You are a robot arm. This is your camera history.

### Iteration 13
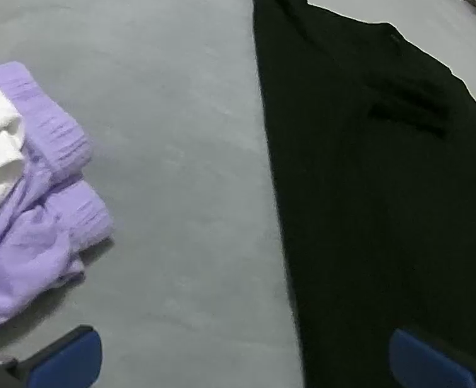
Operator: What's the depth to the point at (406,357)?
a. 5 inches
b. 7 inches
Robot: a. 5 inches
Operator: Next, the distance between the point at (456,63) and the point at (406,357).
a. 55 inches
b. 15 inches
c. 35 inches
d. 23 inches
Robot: d. 23 inches
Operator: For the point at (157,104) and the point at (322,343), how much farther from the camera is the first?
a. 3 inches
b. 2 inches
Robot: a. 3 inches

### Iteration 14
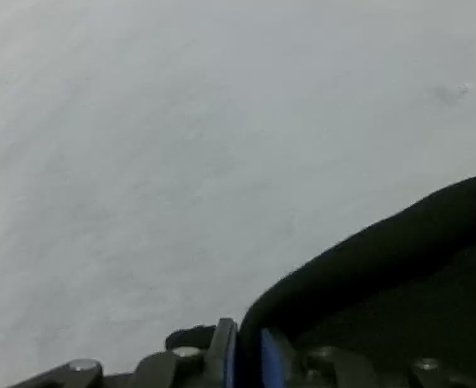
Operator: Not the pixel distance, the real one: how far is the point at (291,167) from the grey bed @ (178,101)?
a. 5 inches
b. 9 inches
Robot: a. 5 inches
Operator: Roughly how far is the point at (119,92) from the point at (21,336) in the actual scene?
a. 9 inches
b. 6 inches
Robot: a. 9 inches
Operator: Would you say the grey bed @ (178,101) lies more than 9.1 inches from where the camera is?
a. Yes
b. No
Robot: a. Yes
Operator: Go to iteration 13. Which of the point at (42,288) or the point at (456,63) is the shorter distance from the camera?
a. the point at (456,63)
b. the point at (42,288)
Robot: b. the point at (42,288)
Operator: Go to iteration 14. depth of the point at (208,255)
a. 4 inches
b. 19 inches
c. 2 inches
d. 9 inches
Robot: d. 9 inches

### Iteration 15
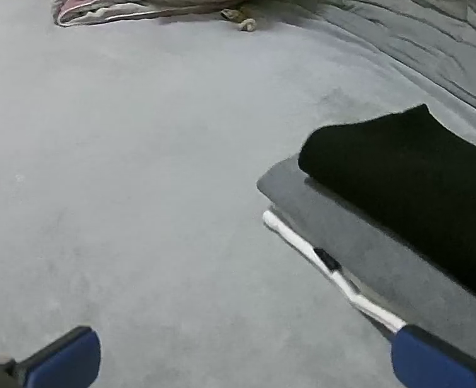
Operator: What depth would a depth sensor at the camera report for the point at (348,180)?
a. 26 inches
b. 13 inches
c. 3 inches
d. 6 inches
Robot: b. 13 inches
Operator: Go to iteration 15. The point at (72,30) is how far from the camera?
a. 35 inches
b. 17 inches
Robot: a. 35 inches
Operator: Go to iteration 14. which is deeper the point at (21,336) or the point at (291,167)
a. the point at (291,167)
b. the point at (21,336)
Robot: a. the point at (291,167)
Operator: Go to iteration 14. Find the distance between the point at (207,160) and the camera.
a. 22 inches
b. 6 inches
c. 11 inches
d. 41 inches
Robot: c. 11 inches
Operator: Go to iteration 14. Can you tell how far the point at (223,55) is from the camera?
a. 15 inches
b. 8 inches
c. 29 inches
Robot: a. 15 inches
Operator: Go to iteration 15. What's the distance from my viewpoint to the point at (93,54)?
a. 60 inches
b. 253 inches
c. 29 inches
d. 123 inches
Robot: c. 29 inches
